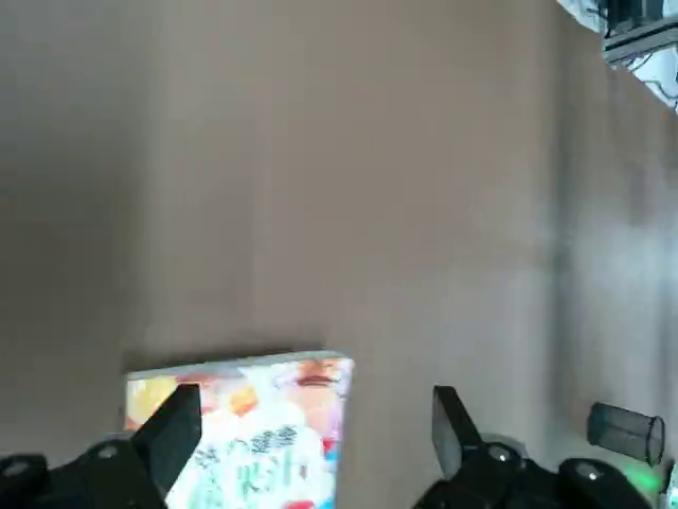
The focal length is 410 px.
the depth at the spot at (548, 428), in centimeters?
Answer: Approximately 67.0 cm.
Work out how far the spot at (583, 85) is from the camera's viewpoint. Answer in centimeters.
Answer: About 73.7 cm from the camera.
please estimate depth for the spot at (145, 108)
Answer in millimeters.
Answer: 293 mm.
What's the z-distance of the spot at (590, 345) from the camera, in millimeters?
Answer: It's 769 mm away.
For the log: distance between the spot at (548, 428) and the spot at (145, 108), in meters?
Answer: Just about 0.722 m.
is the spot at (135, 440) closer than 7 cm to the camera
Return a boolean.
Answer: False
